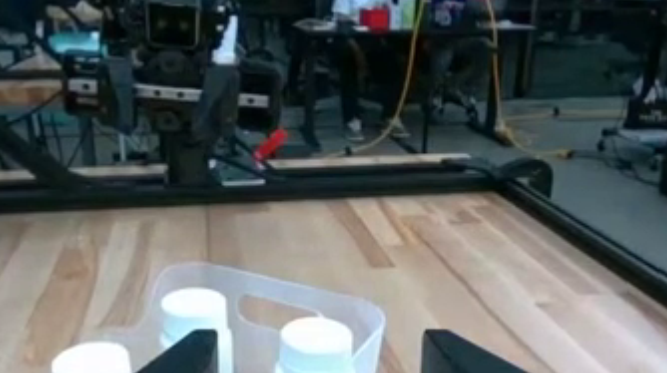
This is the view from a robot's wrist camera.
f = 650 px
forward distance from the gripper tips along the gripper's pointing direction to the bottle at (192, 308):
0.224 m
side offset from the jaws to the bottle at (192, 308):
left: 0.054 m
axial distance tip to the round white cap at (318, 346):
0.183 m
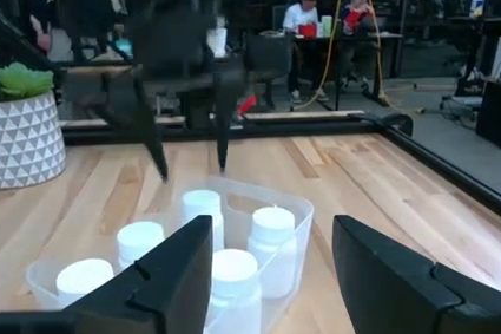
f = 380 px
forward distance from the gripper tips along the gripper's pointing direction to the bottle at (278, 267):
0.147 m
axial distance tip to the round white cap at (274, 220):
0.189 m
